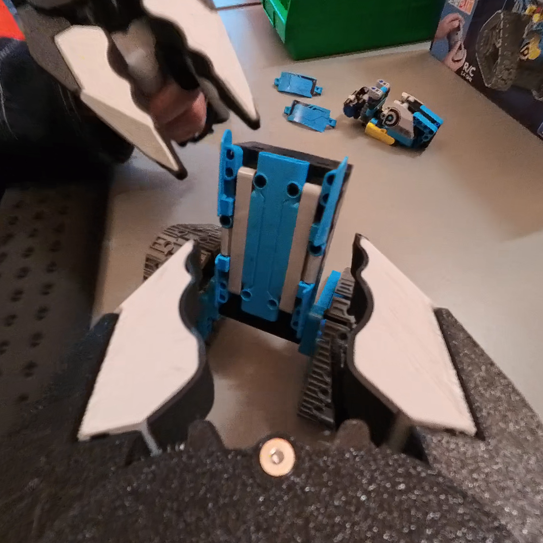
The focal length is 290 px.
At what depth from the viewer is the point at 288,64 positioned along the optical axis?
1.484 feet

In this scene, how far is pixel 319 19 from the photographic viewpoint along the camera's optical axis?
1.350 ft

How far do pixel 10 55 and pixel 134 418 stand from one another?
1.181 ft

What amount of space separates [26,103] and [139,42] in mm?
167

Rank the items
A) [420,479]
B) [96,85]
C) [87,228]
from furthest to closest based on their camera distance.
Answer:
1. [87,228]
2. [96,85]
3. [420,479]

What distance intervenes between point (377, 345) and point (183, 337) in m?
0.052

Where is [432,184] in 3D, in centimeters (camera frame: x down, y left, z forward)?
(-9.4, -17.5, 31.0)

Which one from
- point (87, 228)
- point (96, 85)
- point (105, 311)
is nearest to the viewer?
point (96, 85)

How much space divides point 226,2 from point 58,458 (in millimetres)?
782

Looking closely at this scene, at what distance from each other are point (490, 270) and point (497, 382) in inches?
9.27

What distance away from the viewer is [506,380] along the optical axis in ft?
0.219

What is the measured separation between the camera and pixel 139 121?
0.138 metres

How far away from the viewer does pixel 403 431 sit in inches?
2.41

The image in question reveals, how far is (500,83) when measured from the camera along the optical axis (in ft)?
1.173

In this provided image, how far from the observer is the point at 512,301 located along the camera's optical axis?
23.8 centimetres

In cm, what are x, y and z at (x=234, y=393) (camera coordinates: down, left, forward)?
(8.9, 2.6, 21.4)

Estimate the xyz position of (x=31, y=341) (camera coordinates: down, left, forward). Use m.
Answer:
(0.052, 0.174, 0.222)

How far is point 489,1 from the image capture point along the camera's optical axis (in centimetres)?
33.6

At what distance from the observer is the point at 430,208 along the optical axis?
0.293 meters

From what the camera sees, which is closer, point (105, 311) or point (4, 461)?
point (4, 461)

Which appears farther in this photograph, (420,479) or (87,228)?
(87,228)

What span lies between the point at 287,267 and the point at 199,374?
0.080 meters
